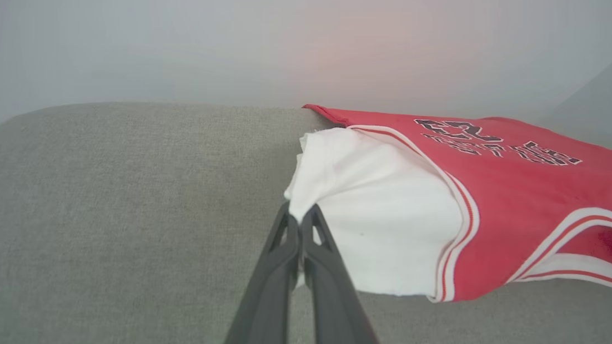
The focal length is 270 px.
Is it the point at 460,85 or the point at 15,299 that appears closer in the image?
the point at 15,299

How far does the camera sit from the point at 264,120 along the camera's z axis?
314 mm

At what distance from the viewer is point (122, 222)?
227 mm

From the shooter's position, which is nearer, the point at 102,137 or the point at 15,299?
the point at 15,299

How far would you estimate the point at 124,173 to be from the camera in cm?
25.1

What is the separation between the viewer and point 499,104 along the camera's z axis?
20.21 inches

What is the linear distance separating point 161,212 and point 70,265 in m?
0.07

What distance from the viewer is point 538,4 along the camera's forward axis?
34.4 centimetres

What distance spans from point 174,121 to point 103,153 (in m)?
0.07

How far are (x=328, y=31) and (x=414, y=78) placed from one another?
0.17 metres

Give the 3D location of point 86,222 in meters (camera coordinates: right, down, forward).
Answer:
(-0.185, 0.043, 0.223)

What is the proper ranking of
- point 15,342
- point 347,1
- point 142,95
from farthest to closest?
1. point 142,95
2. point 347,1
3. point 15,342

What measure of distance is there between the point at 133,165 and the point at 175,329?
155mm

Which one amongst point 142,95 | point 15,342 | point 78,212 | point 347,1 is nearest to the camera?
point 15,342

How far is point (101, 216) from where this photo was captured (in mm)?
227

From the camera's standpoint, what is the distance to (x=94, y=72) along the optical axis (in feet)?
1.22

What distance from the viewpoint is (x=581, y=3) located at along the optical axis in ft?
1.13

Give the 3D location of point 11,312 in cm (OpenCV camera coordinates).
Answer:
(-21.6, 10.3, 18.4)

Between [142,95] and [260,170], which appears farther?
[142,95]

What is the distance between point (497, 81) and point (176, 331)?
1.887 ft

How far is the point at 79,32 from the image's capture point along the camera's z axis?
12.64 inches

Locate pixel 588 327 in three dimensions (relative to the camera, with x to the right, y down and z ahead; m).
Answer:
(0.260, 0.144, 0.236)

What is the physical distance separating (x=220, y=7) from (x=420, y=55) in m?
0.29
